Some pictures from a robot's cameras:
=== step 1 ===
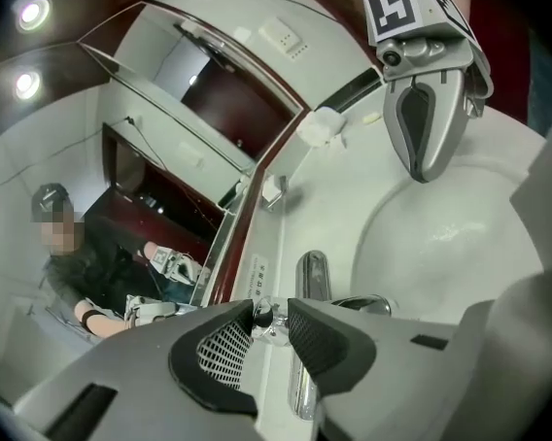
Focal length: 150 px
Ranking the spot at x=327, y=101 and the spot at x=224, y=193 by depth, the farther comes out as the spot at x=224, y=193.
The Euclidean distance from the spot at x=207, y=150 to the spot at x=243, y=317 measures 86.4cm.
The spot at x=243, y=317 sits 8.9cm from the camera.
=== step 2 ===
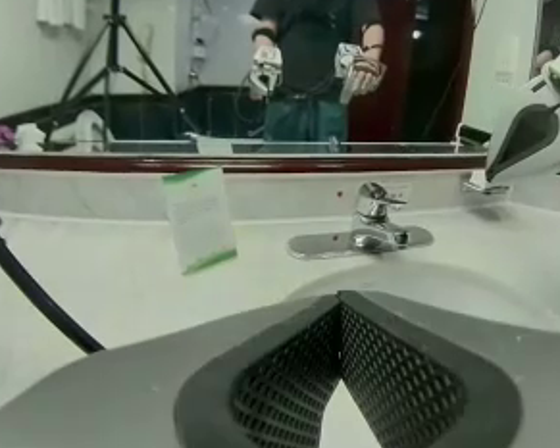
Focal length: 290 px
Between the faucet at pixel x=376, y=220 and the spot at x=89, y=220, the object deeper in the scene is the spot at x=89, y=220.
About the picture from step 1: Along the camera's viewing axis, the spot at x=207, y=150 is 72.8cm out.
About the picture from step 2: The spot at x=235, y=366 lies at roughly 7.7cm from the camera.
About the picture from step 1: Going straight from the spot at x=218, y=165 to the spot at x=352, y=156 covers 71.5cm.
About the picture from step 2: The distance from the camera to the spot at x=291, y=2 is 91.7cm.
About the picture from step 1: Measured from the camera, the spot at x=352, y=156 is 36.0cm away.
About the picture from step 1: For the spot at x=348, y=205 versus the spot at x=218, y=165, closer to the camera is the spot at x=348, y=205.
